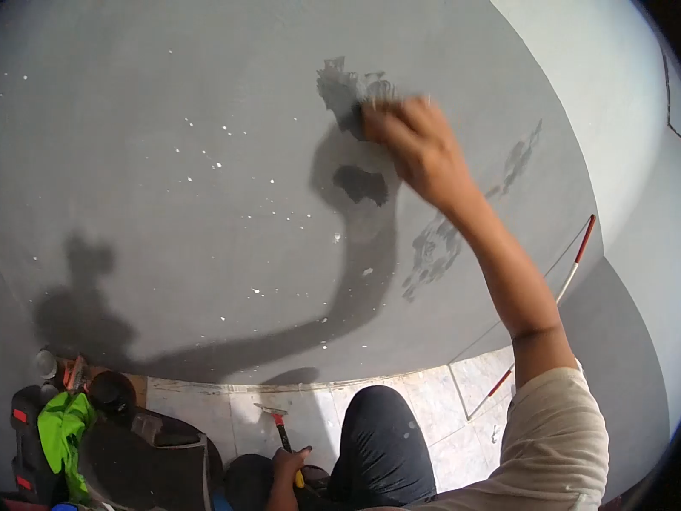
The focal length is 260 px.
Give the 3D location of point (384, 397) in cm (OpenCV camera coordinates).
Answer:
(10.8, 32.6, 53.3)

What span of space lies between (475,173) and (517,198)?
0.147 metres

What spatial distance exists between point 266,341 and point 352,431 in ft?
1.008

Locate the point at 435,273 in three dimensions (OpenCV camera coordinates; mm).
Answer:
(216, 41, 563)

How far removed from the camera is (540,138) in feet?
1.162

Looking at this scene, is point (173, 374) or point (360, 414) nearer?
point (360, 414)

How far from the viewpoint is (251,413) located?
72.0 cm

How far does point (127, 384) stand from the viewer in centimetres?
49.4

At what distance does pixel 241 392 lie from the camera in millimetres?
758

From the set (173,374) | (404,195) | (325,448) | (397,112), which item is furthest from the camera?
(325,448)

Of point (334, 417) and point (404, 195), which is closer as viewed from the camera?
point (404, 195)

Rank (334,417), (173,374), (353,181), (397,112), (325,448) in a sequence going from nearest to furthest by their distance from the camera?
(397,112), (353,181), (173,374), (325,448), (334,417)

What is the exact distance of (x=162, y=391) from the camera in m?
0.606

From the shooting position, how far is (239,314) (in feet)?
1.619

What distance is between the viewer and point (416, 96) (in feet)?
0.721

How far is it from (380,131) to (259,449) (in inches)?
34.95

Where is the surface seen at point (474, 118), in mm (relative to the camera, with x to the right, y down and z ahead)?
(205, -200, 313)

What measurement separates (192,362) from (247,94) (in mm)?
682

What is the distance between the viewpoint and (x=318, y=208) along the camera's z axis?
360 mm

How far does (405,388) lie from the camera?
42.01 inches

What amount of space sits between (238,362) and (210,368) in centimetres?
9.7

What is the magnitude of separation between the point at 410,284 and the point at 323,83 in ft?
1.448

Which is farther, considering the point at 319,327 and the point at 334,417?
the point at 334,417
